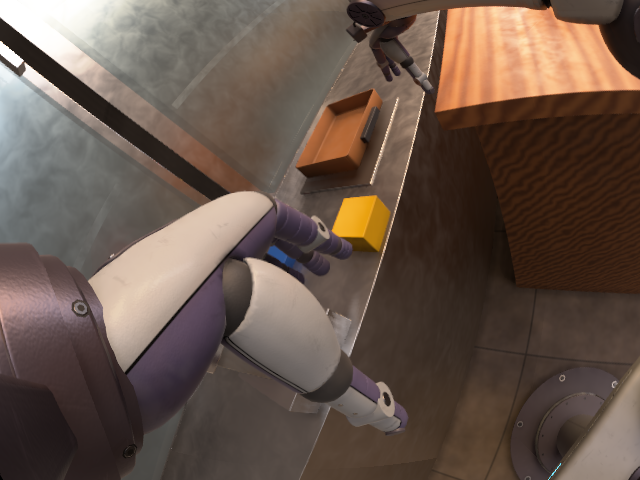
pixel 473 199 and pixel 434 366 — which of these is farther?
pixel 473 199

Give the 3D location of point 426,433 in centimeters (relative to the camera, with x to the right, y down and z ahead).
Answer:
(36.3, 65.9, 79.4)

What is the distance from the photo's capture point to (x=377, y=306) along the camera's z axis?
522mm

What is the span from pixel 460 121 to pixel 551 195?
357mm

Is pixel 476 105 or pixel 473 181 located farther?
pixel 473 181

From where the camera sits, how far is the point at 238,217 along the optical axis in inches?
3.90

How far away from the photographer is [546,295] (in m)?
1.006

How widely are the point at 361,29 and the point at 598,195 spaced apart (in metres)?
0.675

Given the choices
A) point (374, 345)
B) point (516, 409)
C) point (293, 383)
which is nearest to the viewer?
point (293, 383)

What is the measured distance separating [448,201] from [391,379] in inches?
20.33

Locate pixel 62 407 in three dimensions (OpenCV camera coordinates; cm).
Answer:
(-3.9, 2.5, 2.6)

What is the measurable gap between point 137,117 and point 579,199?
3.712 ft

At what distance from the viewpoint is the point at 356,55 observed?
113.5cm

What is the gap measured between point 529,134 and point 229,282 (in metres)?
0.636

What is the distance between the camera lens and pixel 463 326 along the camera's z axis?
95.7 cm

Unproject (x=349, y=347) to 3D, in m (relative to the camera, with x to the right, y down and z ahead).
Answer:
(0.051, 0.185, 0.476)

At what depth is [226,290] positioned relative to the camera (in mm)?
77

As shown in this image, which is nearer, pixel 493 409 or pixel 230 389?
pixel 230 389

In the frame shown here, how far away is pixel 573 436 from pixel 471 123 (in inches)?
32.44

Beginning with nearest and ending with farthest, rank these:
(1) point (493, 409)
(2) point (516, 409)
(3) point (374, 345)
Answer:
(3) point (374, 345), (2) point (516, 409), (1) point (493, 409)

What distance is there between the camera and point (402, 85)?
775 millimetres

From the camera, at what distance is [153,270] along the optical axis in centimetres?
6.0

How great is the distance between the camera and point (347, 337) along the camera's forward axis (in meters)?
0.489
